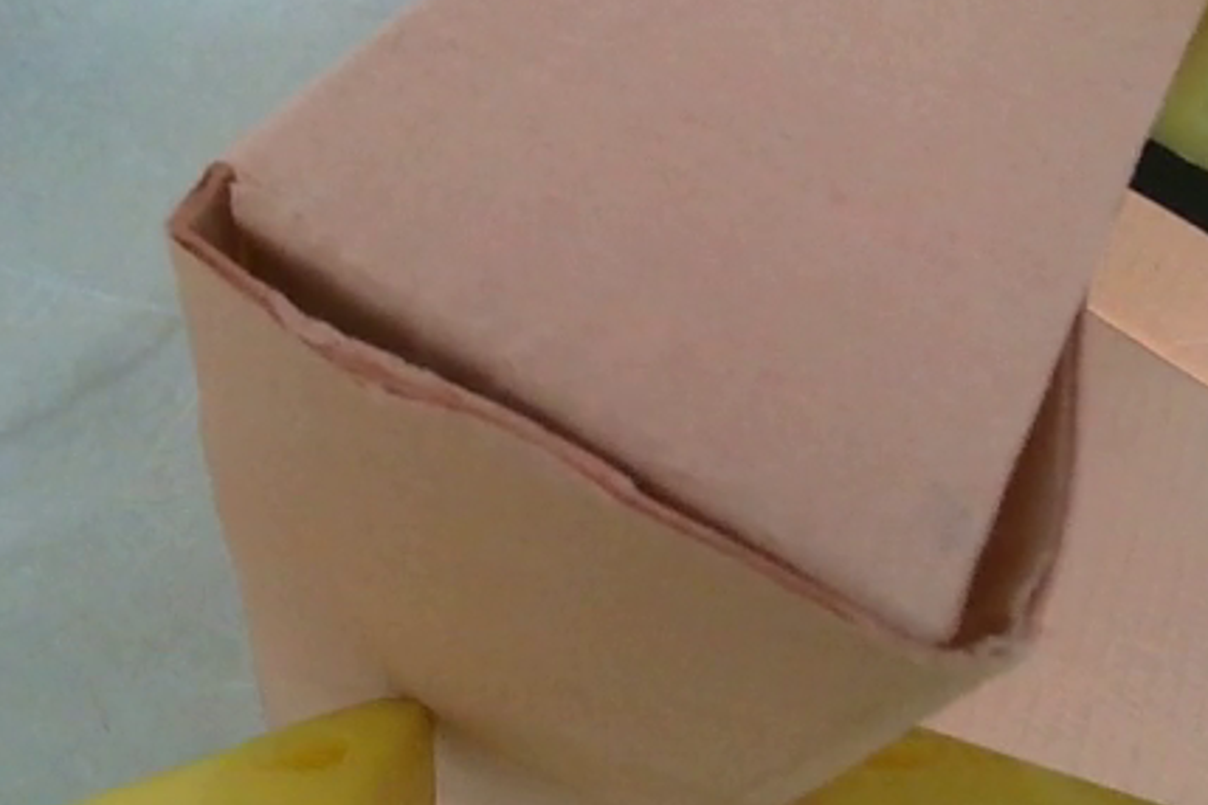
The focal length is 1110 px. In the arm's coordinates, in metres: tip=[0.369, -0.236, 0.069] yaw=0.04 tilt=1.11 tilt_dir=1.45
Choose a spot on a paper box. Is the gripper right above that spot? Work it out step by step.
Paper box: pixel (637, 308)
Going straight down, the gripper lands at: (596, 759)
Error right in the picture ≈ -0.014 m (measured parallel to the ground, though from here the point appears right of the landing spot)
Error up in the picture ≈ 0.007 m
Picture right, in the arm's axes = (cos(yaw), sin(yaw)) = (cos(0.04), sin(0.04)) = (0.999, 0.040)
Picture up, in the arm's axes = (-sin(yaw), cos(yaw)) = (-0.040, 0.999)
Move = error right · picture right + error up · picture up = -0.014 · (0.999, 0.040) + 0.007 · (-0.040, 0.999) = (-0.014, 0.006) m
New position = tip + move = (0.369, -0.236) + (-0.014, 0.006) = (0.355, -0.230) m
Length of the move = √((-0.014)² + 0.006²) = 0.015 m
Lined up (within 0.02 m)? 0.015 < 0.02, so yes
